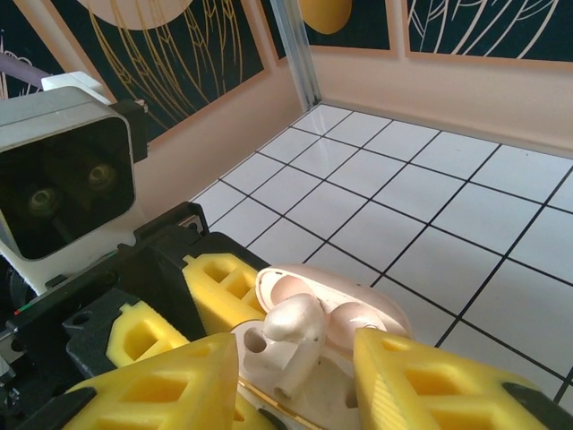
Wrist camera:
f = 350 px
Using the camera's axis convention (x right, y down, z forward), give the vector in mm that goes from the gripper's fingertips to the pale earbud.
1, -5, 11
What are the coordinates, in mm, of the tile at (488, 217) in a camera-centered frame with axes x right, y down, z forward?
263, -2, 457
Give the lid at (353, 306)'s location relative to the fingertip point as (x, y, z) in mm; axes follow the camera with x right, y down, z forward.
17, -9, 8
